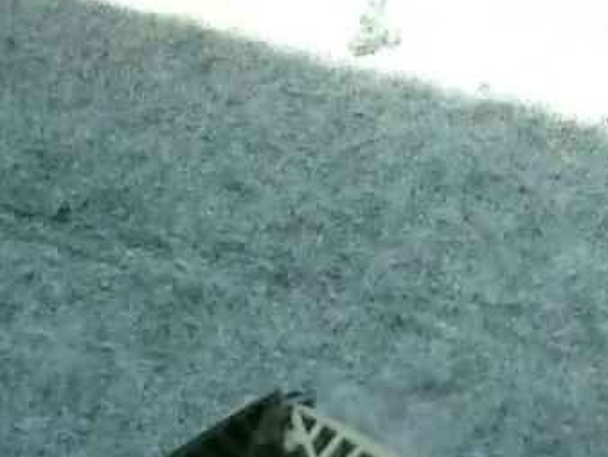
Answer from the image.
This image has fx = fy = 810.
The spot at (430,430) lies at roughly 7.6 inches from the camera.
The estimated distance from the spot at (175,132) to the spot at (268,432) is 4.7 inches.
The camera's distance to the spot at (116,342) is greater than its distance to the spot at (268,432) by 3.3 inches.
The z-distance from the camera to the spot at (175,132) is 8.7 inches.
